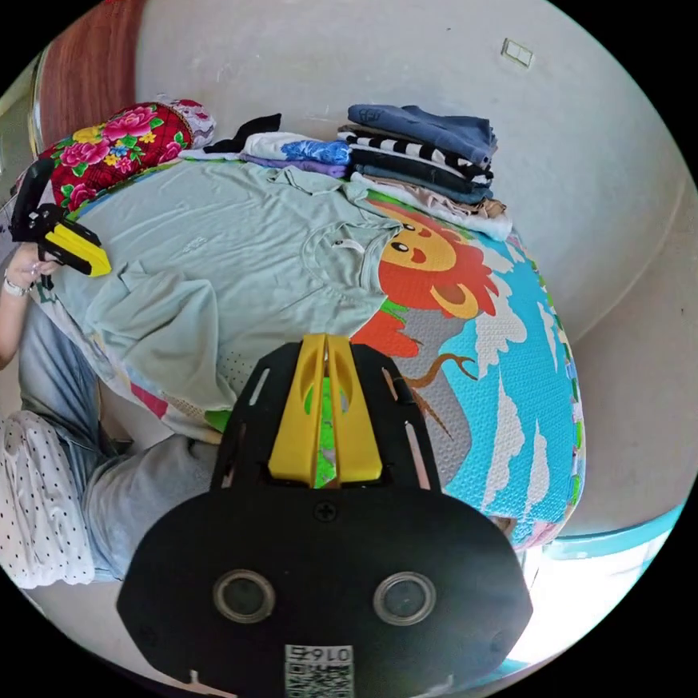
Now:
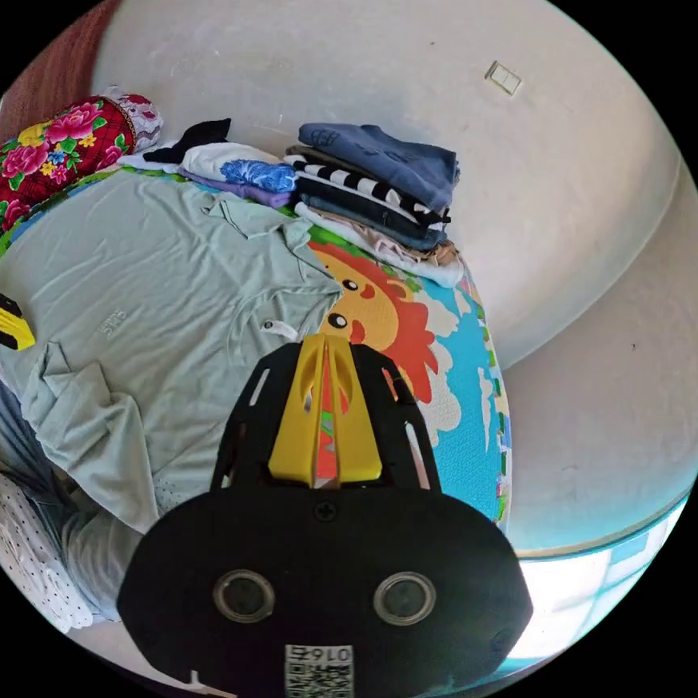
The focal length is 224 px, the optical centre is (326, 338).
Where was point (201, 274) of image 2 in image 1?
[274, 214]
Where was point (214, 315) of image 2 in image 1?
[289, 236]
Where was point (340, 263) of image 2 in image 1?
[397, 214]
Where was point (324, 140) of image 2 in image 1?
[371, 116]
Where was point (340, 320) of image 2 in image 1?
[402, 246]
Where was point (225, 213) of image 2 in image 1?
[290, 179]
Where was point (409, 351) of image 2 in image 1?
[469, 275]
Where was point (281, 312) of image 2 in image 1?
[349, 236]
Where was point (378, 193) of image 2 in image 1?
[424, 154]
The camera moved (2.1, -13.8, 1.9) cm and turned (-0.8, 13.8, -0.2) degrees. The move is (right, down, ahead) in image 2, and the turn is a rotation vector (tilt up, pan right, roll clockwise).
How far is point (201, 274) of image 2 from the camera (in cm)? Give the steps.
Same point in image 1: (274, 214)
Lens distortion: too large to triangulate
Estimated depth: about 33.1 cm
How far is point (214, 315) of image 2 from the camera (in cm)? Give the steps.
Same point in image 1: (289, 236)
Lens distortion: too large to triangulate
Estimated depth: about 29.7 cm
